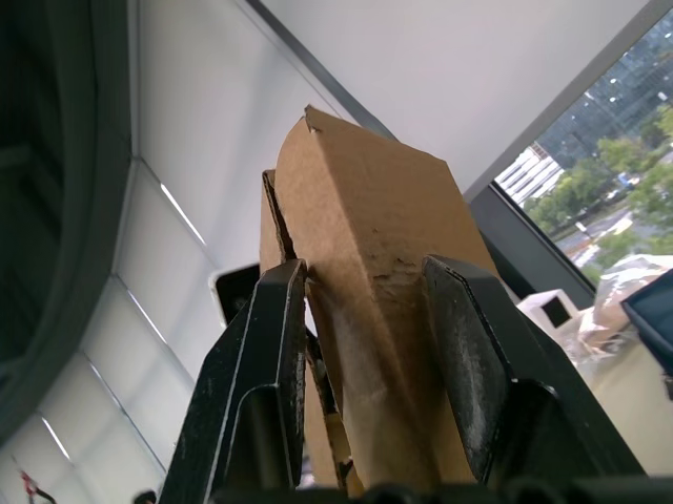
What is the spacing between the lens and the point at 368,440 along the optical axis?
86 mm

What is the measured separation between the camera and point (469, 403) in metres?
0.07

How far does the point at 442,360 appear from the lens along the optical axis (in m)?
0.08

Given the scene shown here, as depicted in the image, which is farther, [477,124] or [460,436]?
[477,124]

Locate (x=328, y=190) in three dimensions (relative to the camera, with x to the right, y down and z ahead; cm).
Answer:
(-0.1, -1.3, 10.1)

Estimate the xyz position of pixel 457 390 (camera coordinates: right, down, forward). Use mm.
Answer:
(23, 27, 75)

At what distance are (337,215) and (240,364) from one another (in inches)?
1.79

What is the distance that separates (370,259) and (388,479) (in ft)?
0.15

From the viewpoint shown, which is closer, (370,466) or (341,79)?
(370,466)

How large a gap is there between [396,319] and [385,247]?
19 millimetres

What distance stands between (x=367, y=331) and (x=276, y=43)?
1.21 metres

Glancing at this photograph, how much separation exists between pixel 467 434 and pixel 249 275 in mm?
190

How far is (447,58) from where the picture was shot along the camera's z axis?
0.82 meters

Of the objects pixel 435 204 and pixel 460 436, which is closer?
pixel 460 436

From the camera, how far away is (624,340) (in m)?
0.52

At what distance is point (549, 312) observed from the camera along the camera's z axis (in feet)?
2.17

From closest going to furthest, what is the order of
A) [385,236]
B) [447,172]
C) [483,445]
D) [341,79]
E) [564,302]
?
[483,445] < [385,236] < [447,172] < [564,302] < [341,79]

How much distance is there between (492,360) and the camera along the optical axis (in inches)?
2.49

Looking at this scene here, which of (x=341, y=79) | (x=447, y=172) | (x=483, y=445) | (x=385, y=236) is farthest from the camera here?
(x=341, y=79)

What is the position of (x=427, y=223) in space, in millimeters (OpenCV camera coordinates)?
(27, -6, 117)

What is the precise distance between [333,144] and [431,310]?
0.05 meters

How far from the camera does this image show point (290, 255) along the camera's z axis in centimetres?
11.8

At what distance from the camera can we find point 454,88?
83.1 cm
